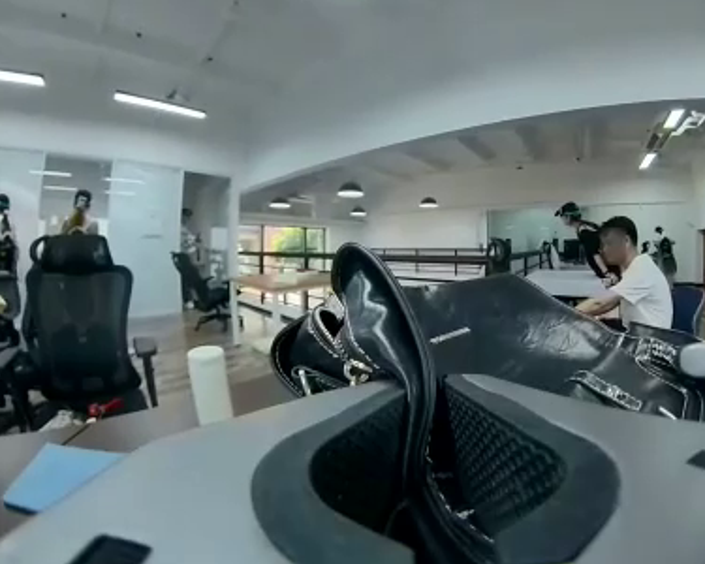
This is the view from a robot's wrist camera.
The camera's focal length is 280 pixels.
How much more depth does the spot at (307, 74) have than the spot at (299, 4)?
Approximately 1.33m
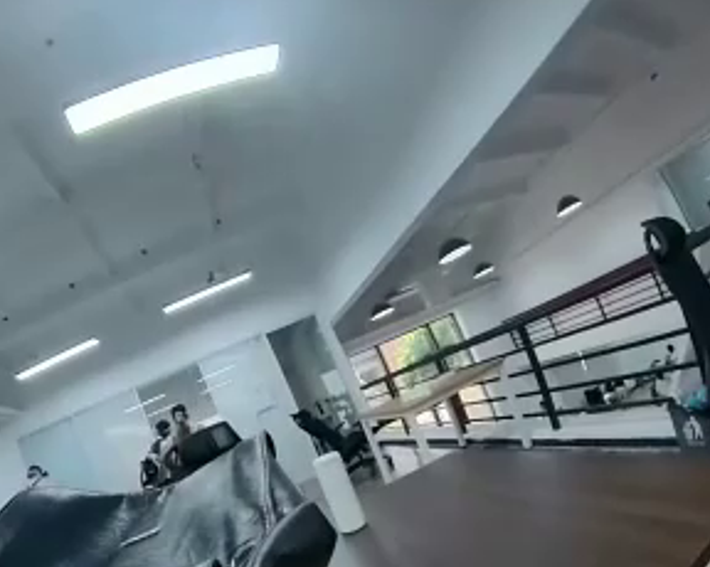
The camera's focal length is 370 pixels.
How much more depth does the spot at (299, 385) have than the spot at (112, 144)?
Approximately 2.91m
